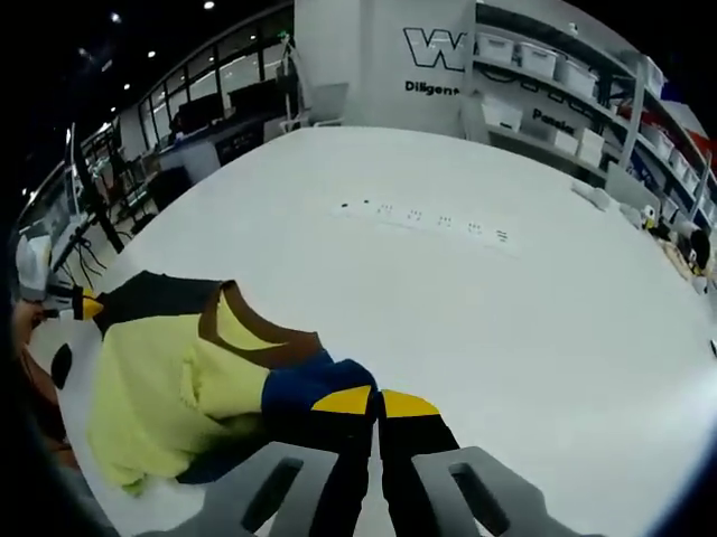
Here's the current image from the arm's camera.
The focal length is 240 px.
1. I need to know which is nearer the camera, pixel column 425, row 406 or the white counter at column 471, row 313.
pixel column 425, row 406
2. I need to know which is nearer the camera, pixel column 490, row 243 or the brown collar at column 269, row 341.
brown collar at column 269, row 341
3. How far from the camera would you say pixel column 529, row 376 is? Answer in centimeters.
16.0
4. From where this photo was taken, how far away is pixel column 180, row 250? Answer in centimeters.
28.2
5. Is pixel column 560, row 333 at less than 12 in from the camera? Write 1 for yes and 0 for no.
1
